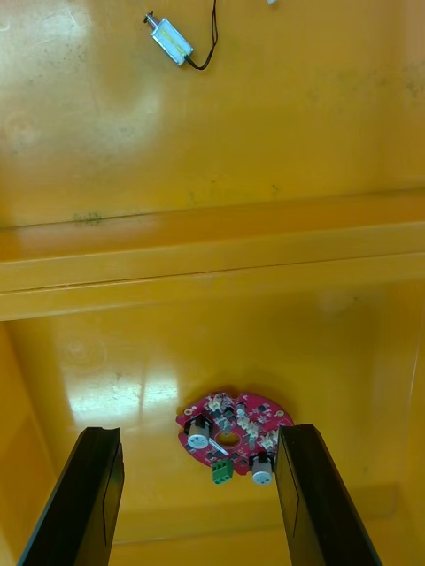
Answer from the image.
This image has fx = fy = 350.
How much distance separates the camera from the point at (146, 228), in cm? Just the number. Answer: 19.7
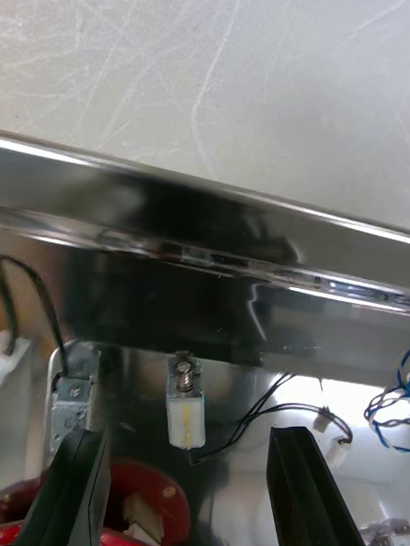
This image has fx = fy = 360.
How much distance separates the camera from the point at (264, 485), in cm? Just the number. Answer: 14.4
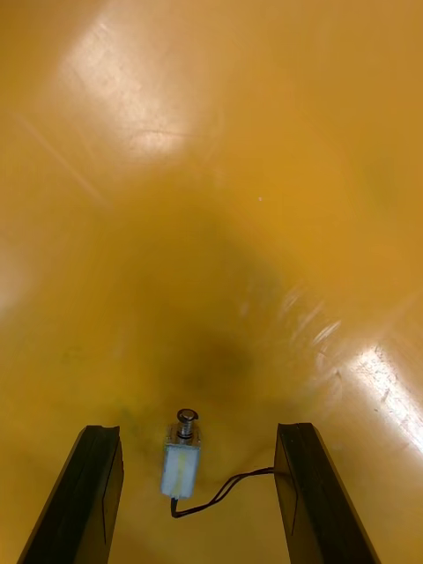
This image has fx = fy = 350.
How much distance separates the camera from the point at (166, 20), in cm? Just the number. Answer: 9.0
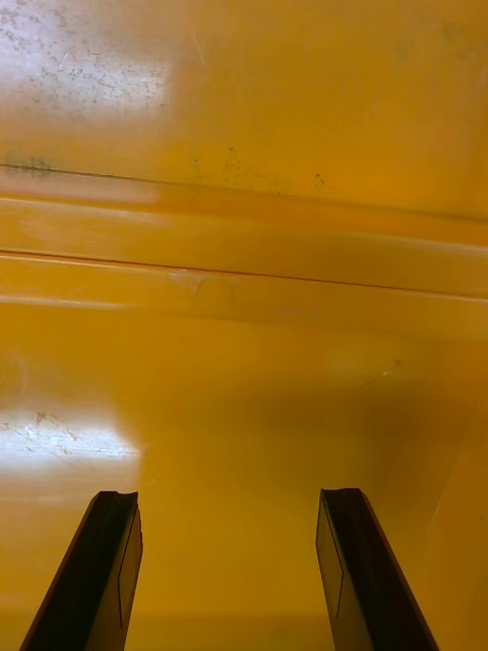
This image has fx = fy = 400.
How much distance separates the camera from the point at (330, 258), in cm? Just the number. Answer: 11.5
